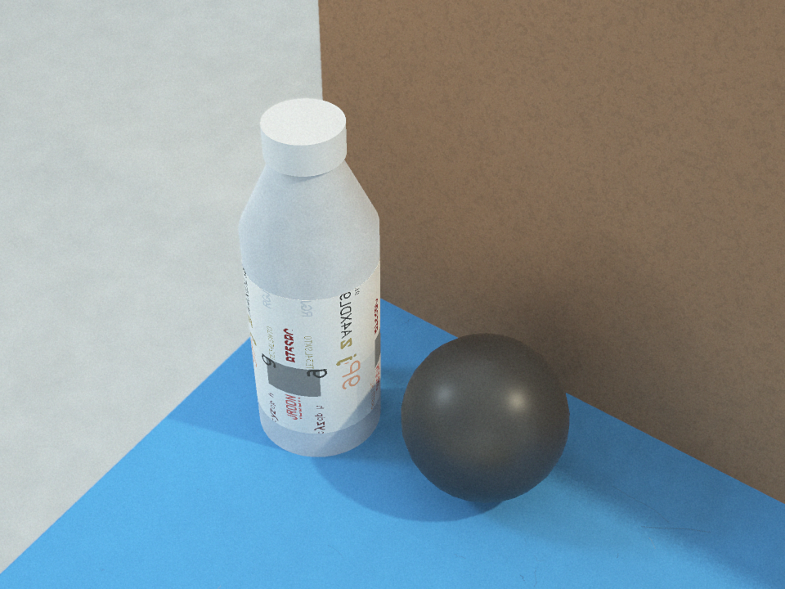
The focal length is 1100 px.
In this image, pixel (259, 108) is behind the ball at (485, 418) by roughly 1.698 m.
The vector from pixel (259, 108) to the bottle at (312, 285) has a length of 1.752 m.
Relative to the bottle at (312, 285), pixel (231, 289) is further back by 1.314 m.
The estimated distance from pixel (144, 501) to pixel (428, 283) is 0.161 m.
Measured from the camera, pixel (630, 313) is 0.444 m away.
